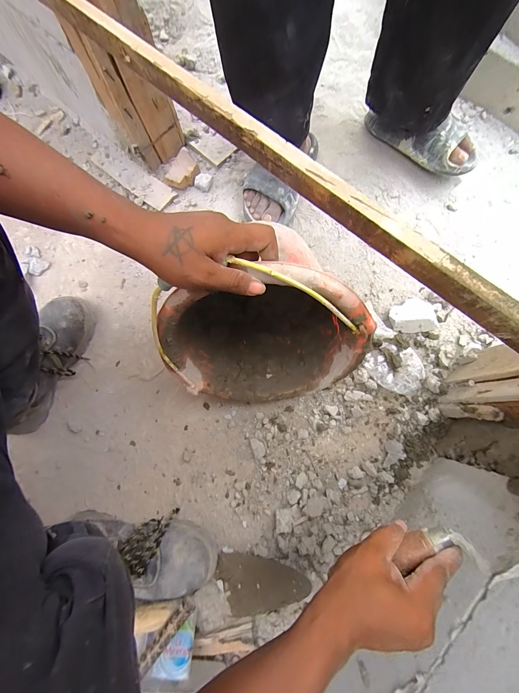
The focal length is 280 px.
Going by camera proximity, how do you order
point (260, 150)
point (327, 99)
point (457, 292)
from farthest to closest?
point (327, 99) > point (260, 150) > point (457, 292)

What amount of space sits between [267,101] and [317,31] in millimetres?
102

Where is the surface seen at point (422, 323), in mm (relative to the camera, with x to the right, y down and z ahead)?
(317, -44, 537)

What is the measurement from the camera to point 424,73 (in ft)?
1.545

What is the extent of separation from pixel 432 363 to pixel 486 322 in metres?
0.306

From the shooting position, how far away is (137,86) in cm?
49.6

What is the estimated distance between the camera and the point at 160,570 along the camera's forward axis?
0.425m

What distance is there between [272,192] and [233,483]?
0.576m

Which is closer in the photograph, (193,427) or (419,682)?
(419,682)

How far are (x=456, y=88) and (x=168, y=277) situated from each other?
0.610m

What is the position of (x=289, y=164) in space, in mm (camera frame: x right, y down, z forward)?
(31, -187, 283)

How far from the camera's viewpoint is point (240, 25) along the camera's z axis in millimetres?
352

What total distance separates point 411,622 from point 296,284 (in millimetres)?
296

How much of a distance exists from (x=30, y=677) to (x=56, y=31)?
0.772m

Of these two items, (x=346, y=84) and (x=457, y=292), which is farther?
(x=346, y=84)

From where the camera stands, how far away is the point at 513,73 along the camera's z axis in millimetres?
598

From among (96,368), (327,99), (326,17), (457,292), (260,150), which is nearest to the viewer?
(457,292)

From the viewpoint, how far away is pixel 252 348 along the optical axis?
1.739 ft

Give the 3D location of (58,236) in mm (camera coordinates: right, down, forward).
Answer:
(-457, -249, 629)

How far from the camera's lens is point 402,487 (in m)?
0.493

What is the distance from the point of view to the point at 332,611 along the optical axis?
0.799 ft

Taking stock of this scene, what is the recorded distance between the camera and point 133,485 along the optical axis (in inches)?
20.14

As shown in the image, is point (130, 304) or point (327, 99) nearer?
point (130, 304)
